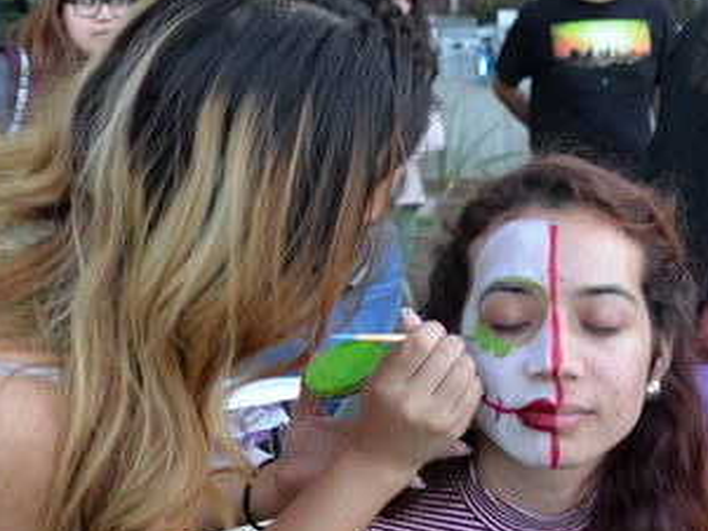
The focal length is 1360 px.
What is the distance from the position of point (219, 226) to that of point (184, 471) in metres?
0.20

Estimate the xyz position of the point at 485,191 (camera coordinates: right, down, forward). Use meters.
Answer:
(0.18, -0.10, 1.91)

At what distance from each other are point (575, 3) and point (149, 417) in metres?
4.49

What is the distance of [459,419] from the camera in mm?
1235

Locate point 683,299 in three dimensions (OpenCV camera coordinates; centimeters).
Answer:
(43, 4, 187)

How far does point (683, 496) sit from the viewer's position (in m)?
1.73

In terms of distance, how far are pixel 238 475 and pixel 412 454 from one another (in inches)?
12.7

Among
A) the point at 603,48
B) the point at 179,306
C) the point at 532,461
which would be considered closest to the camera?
the point at 179,306

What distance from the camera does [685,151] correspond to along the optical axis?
3.37 meters

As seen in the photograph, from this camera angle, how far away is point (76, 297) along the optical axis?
3.49ft

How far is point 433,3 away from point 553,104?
8117 mm

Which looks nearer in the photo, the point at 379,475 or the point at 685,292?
the point at 379,475

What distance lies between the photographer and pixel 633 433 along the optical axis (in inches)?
70.6

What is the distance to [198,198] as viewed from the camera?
3.52 feet

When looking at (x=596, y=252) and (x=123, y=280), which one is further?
(x=596, y=252)

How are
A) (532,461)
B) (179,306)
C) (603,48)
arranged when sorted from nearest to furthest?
(179,306), (532,461), (603,48)

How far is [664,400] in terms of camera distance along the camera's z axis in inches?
71.7

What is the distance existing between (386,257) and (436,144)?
256 cm

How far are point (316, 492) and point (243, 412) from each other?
943 mm

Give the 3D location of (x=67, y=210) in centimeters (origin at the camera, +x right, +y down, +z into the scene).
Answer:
(-25, -5, 114)

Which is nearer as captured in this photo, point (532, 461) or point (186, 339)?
point (186, 339)

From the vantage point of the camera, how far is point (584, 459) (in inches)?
66.4

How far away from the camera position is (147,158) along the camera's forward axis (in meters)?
1.09
